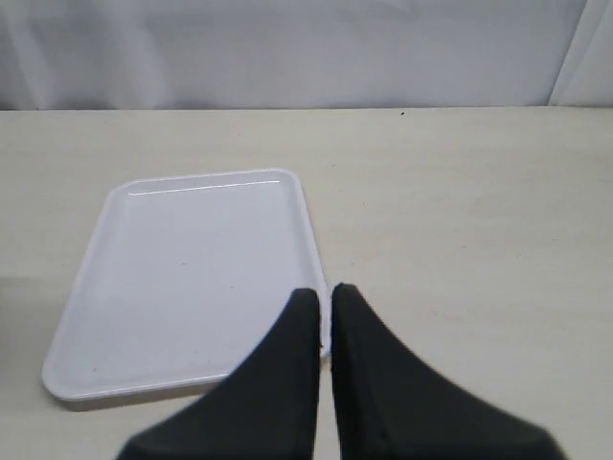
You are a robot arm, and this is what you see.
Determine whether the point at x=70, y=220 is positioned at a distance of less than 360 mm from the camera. no
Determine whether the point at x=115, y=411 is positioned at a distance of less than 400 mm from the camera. yes
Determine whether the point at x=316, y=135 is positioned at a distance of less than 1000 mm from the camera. yes
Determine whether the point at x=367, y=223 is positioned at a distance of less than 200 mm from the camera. no
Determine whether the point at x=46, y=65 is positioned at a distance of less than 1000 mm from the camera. yes
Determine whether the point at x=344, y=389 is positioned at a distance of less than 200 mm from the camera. yes
